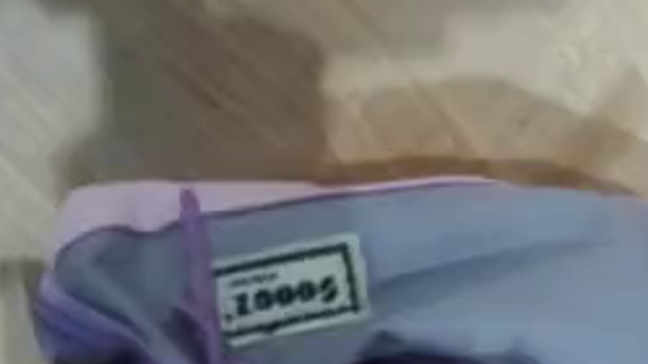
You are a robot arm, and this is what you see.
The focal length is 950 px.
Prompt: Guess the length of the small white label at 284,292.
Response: 0.033 m

